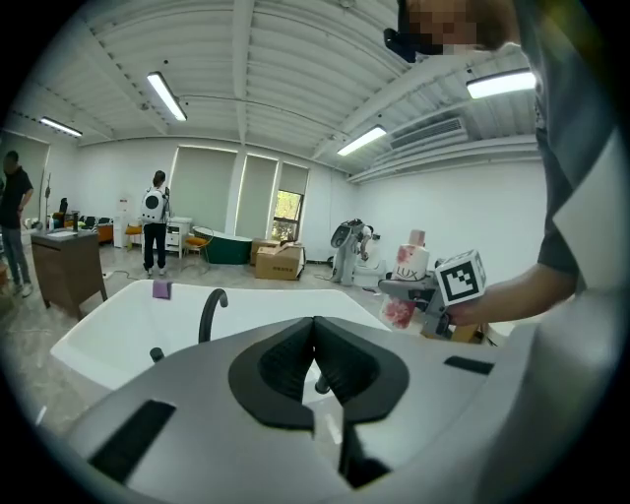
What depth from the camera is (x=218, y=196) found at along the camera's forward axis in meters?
2.867

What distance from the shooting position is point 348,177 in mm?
3901

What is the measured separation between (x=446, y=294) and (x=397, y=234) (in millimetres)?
3063

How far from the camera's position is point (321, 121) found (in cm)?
206.2

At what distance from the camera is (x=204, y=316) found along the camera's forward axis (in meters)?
0.227

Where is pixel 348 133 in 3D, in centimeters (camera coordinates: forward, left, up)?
(224.6, -61.4, 211.4)

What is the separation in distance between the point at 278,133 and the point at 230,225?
226.1 cm

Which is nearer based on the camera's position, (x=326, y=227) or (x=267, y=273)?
(x=267, y=273)

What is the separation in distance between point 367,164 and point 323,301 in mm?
3659

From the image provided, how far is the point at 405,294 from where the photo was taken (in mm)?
248

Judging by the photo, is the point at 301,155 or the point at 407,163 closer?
the point at 407,163

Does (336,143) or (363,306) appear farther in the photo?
(336,143)

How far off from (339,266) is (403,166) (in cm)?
228.8

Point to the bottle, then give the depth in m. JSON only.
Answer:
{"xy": [410, 260], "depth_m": 0.263}

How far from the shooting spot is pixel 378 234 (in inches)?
129.40

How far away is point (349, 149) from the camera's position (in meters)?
2.336

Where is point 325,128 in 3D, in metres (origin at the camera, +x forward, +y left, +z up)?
(2.268, -0.189, 2.229)

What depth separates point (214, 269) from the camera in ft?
7.721
